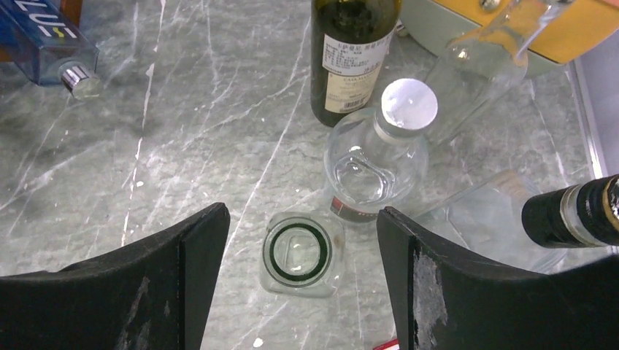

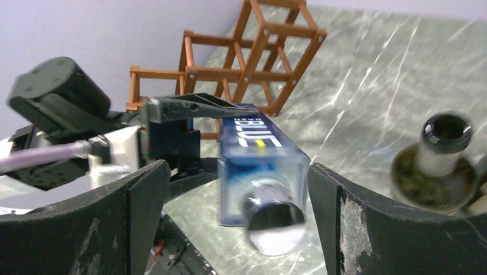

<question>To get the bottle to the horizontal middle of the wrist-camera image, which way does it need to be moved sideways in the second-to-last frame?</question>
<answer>right</answer>
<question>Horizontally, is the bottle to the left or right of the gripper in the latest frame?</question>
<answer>right</answer>
